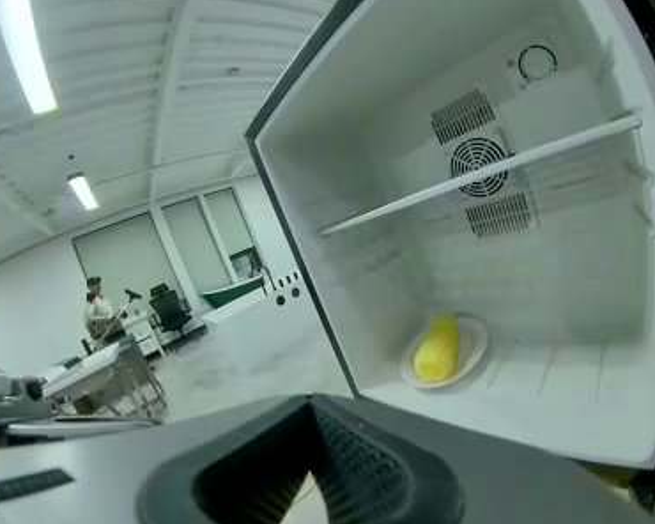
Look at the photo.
the spot at pixel <169, 43> or the corn located at <438, 347> nearer to camera
A. the corn located at <438, 347>
B. the spot at pixel <169, 43>
A
Let me check the distance from the corn located at <438, 347> to the spot at pixel <321, 130>.
A. 42.0in
B. 13.7in
C. 24.0in
B
depth from camera for the spot at pixel <480, 57>
A. 10.7in
B. 5.0in
A
How far is the spot at pixel <169, 43> away from the spot at pixel <250, 388>?
A. 63.4in
B. 121.5in
B
Tell me if the spot at pixel <91, 186> is beyond 70in from the camera.
A. Yes
B. No
A
The spot at pixel <128, 53> and the spot at pixel <321, 130>: which of them is farther from the lens?
A. the spot at pixel <321, 130>
B. the spot at pixel <128, 53>
B
